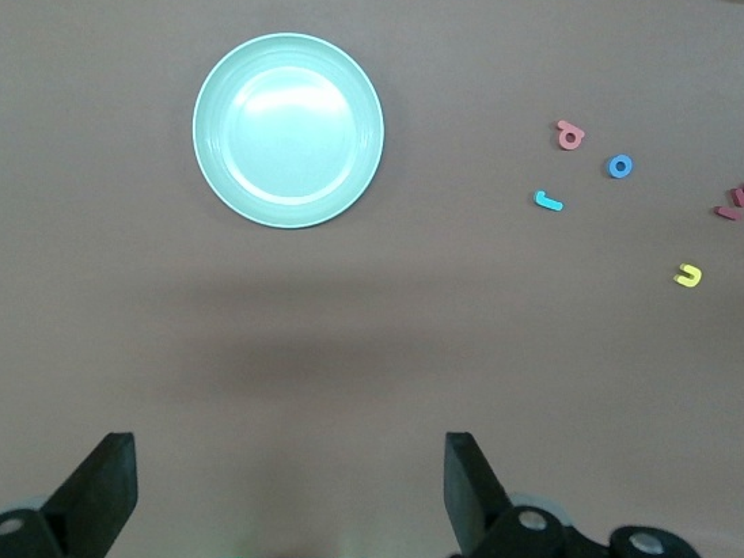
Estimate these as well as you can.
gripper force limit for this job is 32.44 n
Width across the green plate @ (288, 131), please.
approximately 19.8 centimetres
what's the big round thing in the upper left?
a mint green plate
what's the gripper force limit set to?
it's set to 32.44 n.
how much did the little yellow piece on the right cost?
i can't tell its price from a photo.
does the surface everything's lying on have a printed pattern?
no, it's a plain greyish brown with just some soft darker shadows.
